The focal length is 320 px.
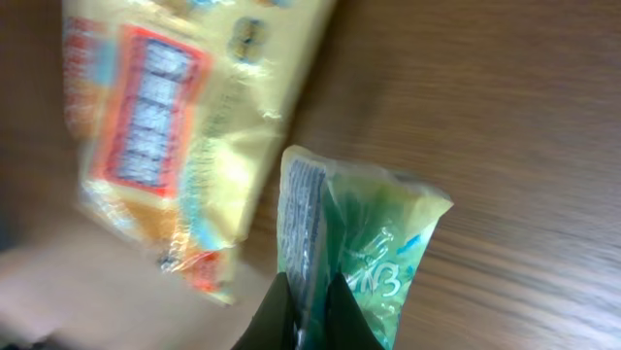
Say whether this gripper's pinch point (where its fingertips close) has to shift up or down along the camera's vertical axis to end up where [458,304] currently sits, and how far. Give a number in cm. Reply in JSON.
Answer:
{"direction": "down", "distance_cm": 3.4}

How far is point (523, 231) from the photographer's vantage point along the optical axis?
138mm

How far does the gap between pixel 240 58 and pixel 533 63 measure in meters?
0.121

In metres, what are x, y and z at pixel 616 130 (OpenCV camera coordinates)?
(0.111, -0.015, 0.112)

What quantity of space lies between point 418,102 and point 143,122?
0.467 feet

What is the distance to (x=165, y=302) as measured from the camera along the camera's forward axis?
299 mm

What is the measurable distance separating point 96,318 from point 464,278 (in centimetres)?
43.1

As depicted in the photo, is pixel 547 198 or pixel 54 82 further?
pixel 54 82

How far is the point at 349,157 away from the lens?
6.35 inches

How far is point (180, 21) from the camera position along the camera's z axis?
15.0 centimetres

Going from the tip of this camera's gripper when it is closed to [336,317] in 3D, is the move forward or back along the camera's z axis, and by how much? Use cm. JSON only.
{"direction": "back", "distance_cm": 2.8}

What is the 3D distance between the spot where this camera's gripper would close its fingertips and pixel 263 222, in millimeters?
114

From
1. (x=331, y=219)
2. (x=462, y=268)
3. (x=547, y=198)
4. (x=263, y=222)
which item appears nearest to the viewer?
(x=331, y=219)

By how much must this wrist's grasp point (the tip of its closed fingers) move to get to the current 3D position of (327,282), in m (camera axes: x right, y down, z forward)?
(0.005, -0.006, -0.012)

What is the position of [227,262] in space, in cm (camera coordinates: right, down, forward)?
(-5.0, 5.5, 19.8)

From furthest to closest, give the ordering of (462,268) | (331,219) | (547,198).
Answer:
(462,268) > (547,198) > (331,219)

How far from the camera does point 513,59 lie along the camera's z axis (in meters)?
0.118

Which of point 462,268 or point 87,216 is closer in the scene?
point 462,268

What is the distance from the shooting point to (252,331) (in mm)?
61

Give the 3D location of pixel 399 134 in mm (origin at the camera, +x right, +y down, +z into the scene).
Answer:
(43, -18, 147)

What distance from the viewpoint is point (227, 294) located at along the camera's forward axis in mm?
205

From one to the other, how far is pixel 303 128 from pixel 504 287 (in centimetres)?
12.6

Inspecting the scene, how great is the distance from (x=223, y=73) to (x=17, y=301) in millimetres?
605

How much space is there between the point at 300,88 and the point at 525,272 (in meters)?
0.138

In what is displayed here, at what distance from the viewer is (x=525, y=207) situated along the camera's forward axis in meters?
0.134

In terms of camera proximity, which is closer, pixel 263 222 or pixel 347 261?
pixel 347 261

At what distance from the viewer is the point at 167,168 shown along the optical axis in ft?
0.574
